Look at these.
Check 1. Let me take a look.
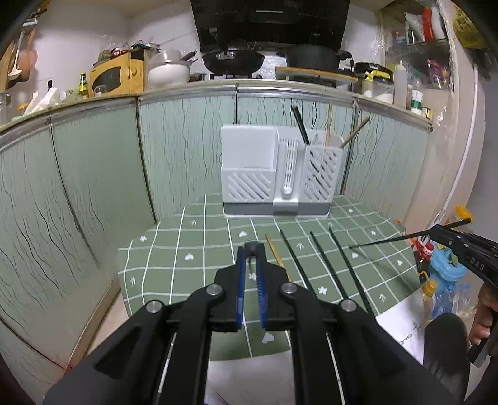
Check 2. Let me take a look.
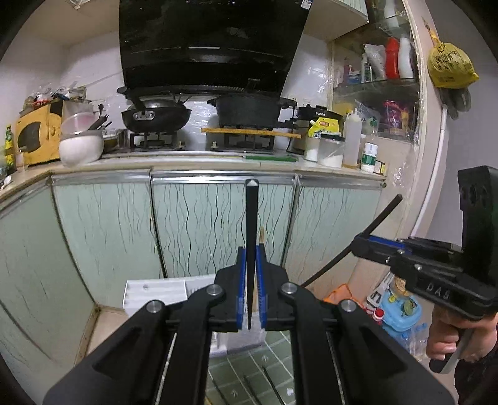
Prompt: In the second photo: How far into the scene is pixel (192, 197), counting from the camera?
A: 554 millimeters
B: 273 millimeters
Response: A

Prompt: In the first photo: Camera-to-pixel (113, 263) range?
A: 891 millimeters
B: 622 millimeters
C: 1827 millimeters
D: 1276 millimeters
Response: B

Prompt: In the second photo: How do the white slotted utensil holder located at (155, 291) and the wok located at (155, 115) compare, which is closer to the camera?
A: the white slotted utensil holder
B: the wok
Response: A

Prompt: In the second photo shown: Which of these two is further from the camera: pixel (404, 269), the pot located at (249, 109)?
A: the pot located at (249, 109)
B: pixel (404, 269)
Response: A

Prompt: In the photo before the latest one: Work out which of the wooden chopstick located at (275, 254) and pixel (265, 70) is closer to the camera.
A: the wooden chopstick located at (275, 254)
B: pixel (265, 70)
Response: A

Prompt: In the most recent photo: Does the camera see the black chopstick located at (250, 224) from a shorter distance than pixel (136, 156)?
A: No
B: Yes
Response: B

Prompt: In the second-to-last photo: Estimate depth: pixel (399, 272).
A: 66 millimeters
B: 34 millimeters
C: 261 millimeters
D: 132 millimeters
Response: C

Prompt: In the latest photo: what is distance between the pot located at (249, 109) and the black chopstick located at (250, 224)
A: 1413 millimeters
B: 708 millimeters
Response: B

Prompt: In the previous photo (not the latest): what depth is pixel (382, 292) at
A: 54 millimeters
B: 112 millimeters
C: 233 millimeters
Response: C

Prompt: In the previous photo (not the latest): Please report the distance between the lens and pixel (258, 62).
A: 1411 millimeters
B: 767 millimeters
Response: B

